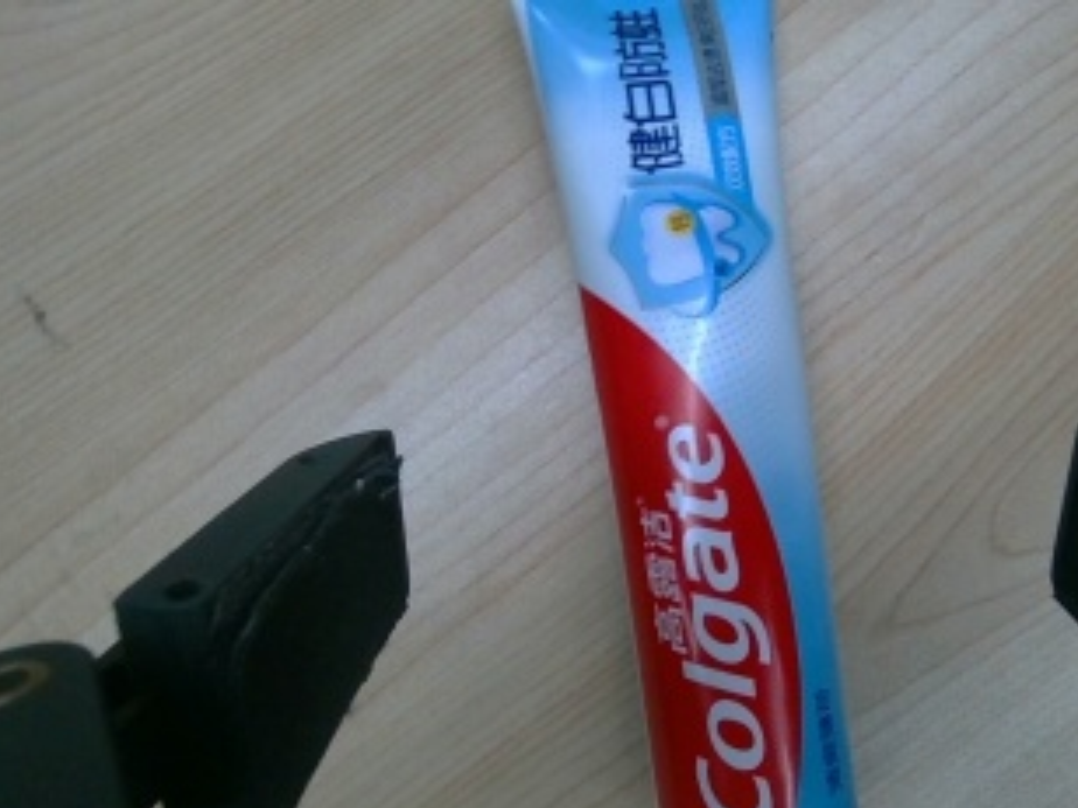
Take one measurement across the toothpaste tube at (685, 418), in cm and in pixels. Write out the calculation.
Physical size ≈ 3.9 cm
Opposite edges: (607, 427), (805, 406)
Apparent size = √((805 − 607)² + (427 − 406)²) = 199 px
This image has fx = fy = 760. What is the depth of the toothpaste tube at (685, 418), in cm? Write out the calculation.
Depth = focal length × physical size / apparent size = 760 × 3.9 / 199 = 14.9 cm
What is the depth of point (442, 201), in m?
0.173
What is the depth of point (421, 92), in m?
0.175
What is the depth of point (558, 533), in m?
0.168
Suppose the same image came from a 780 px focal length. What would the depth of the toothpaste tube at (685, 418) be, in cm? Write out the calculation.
Depth = focal length × physical size / apparent size = 780 × 3.9 / 199 = 15.3 cm
